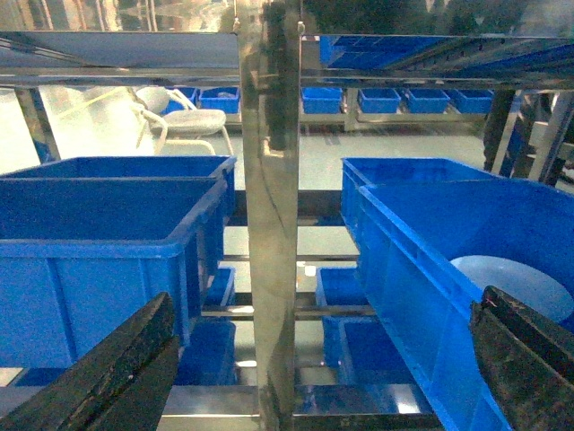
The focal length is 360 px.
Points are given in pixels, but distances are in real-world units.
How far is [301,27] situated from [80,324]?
1.294 ft

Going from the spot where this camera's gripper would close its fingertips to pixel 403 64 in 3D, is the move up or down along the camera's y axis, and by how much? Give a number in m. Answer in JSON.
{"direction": "up", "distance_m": 0.269}

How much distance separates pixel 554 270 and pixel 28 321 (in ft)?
2.524

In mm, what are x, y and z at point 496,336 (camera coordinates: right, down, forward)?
(50, 28, 89)

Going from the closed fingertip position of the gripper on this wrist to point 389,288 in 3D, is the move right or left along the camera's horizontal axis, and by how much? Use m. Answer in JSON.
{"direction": "right", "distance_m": 0.119}

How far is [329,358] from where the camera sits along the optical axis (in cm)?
100.6

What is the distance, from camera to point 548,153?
98.5 cm

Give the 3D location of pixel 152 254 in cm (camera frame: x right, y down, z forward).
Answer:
(-15.2, 3.3, 39.0)

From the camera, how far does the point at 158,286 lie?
0.404m

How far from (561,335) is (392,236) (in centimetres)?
40.0

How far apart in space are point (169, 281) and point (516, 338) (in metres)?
0.380

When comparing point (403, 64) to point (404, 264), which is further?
point (403, 64)

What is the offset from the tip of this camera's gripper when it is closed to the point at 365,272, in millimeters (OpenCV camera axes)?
(105, 57, 487)

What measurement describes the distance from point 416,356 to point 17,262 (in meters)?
0.450

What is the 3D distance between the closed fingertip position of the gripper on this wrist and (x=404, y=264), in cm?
36.2

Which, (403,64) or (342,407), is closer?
(342,407)

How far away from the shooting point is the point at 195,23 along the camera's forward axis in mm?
205

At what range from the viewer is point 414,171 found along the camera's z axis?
1067 mm

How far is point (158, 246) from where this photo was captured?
39.1 centimetres

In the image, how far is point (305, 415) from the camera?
40.9cm

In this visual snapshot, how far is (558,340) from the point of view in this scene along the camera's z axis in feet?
0.257

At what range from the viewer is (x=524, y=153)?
99.4cm

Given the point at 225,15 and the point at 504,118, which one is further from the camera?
the point at 504,118

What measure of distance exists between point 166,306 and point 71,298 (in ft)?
1.252

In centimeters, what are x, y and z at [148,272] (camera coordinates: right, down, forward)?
(-16.2, 5.4, 40.1)

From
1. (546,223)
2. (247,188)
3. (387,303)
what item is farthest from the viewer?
(546,223)

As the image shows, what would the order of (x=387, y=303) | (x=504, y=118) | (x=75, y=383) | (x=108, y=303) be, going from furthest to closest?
(x=504, y=118), (x=387, y=303), (x=108, y=303), (x=75, y=383)
